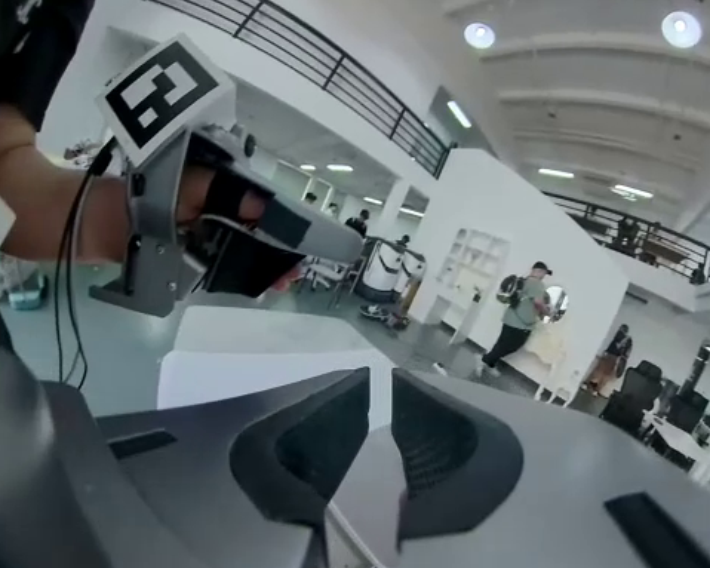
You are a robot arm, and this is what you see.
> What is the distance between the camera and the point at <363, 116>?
Around 362.4 cm.
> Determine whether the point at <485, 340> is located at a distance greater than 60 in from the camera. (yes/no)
Yes.
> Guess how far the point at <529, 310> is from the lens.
Around 285.3 cm.
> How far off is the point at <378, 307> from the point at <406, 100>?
Around 440.3 cm.
